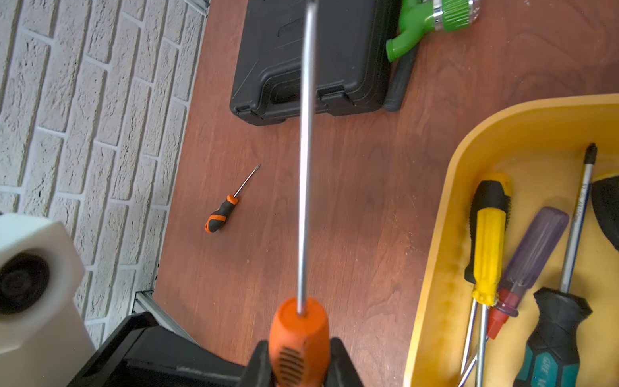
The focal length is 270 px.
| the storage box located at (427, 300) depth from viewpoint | 20 centimetres |
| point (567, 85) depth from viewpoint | 23 centimetres |
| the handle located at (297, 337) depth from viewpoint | 7 centimetres |
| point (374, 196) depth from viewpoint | 31 centimetres |
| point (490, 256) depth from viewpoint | 21 centimetres |
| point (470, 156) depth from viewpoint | 21 centimetres |
